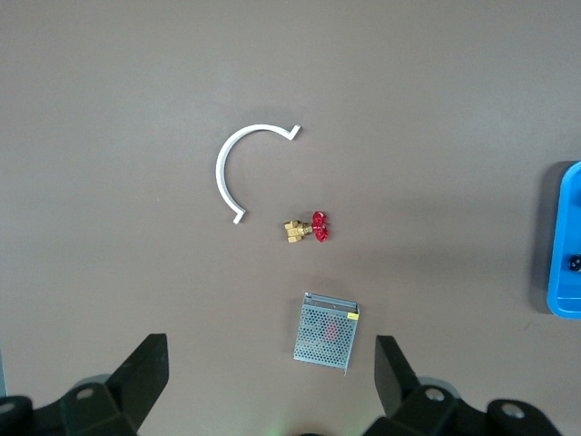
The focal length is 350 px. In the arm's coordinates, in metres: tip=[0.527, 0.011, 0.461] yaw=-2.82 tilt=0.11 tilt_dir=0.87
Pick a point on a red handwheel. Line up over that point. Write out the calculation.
Red handwheel: at (320, 218)
Going straight down, the gripper lands at: (310, 222)
Offset right in the image ~ 0.015 m
Offset up in the image ~ 0.005 m
Image right, in the arm's axes = (cos(yaw), sin(yaw)) = (cos(-2.82), sin(-2.82)) = (-0.949, -0.316)
Image up, in the arm's axes = (-sin(yaw), cos(yaw)) = (0.316, -0.949)
Move = offset right * image right + offset up * image up = 0.015 * (-0.949, -0.316) + 0.005 * (0.316, -0.949) = (-0.013, -0.009) m
New position = tip + move = (0.527, 0.011) + (-0.013, -0.009) = (0.514, 0.002) m
Distance to move = sqrt((-0.013)**2 + (-0.009)**2) = 0.016 m
Lined up before the move (within 0.02 m)? 0.016 < 0.02, so yes
